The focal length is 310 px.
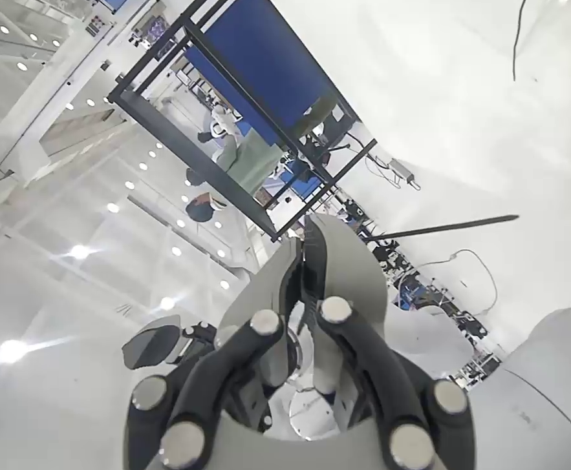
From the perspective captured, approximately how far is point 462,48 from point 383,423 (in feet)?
1.04

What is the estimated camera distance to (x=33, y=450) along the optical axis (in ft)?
10.12

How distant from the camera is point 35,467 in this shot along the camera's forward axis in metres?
3.02

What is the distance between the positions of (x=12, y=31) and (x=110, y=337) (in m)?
5.21

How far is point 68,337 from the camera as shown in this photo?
3837 millimetres

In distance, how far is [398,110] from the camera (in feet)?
1.52

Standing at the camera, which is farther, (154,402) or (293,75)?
(293,75)

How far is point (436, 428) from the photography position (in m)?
0.07

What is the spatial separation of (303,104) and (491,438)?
1.55 m

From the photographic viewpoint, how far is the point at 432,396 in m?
0.07

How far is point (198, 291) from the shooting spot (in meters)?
5.60

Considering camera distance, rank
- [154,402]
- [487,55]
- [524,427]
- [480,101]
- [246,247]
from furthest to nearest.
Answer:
[246,247] > [524,427] > [480,101] > [487,55] > [154,402]

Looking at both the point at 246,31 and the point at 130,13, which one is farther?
the point at 130,13

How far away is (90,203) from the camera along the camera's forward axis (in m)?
5.20

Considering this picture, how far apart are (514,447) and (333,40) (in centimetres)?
61.8

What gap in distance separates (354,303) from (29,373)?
4618 mm

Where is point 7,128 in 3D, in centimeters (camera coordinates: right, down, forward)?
(-411.4, -158.2, 443.9)

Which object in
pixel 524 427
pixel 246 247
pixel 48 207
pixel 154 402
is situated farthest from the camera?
pixel 246 247

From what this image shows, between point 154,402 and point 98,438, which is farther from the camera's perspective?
point 98,438

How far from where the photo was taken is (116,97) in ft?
3.37

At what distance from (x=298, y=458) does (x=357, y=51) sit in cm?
48.1

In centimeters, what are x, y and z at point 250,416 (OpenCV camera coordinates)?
(-0.9, 4.9, 8.3)

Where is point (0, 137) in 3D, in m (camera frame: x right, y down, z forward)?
(-4.176, -1.445, 4.396)
